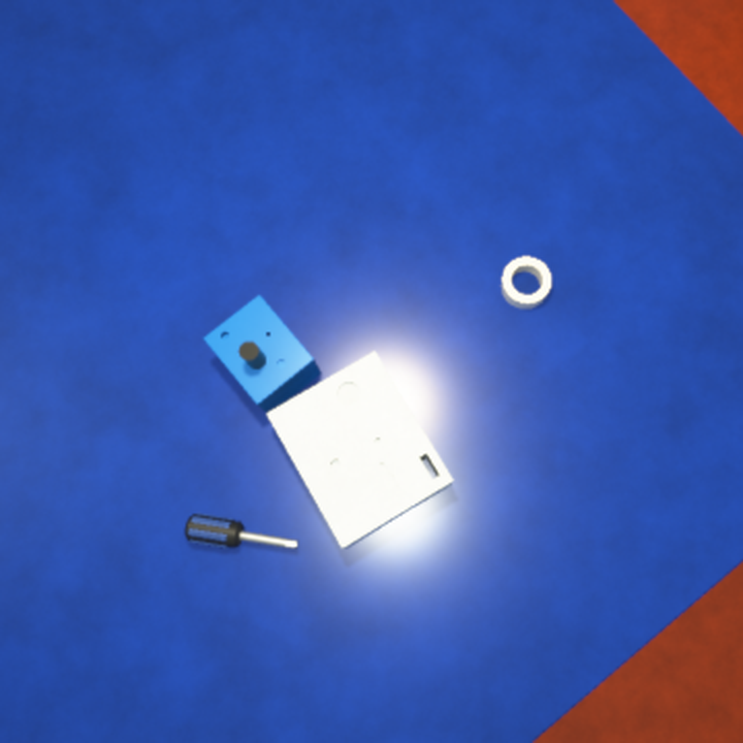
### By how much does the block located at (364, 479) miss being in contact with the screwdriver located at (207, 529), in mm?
34

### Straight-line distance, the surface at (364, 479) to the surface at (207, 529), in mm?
150

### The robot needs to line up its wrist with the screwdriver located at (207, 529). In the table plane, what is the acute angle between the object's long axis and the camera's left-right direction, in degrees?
10

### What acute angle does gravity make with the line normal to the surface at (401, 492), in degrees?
6

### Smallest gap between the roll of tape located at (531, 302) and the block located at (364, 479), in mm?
144

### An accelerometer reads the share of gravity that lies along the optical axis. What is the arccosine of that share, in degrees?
14

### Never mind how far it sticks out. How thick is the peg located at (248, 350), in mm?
17

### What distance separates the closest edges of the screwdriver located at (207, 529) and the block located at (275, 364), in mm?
102

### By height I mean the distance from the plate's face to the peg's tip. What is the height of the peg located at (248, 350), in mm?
34

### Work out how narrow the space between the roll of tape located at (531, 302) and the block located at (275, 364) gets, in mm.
198

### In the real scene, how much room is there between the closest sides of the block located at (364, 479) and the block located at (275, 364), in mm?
9

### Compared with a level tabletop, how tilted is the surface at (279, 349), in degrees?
1

